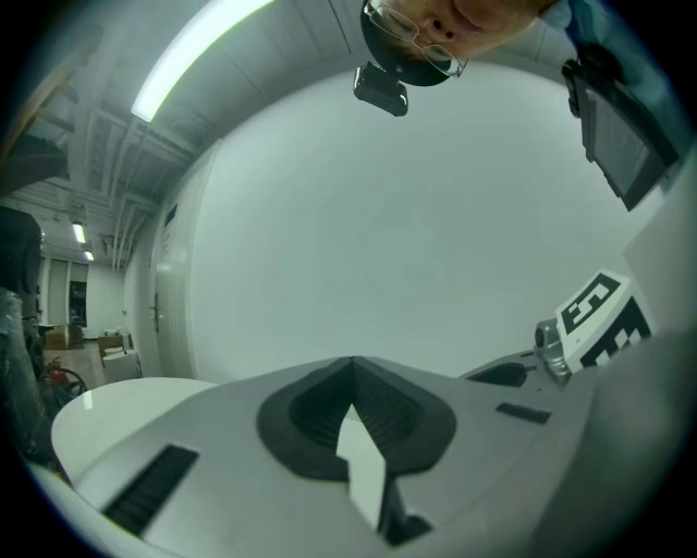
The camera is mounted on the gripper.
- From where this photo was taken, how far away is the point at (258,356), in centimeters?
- Depth: 37.5cm.
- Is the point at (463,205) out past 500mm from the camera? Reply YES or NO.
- NO
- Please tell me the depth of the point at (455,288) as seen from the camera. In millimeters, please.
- Roughly 240mm from the viewpoint.
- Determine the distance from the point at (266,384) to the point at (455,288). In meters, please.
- The distance is about 0.278m.
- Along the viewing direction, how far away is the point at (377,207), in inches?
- Maybe 11.3in.
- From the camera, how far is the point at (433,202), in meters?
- Approximately 0.253m.
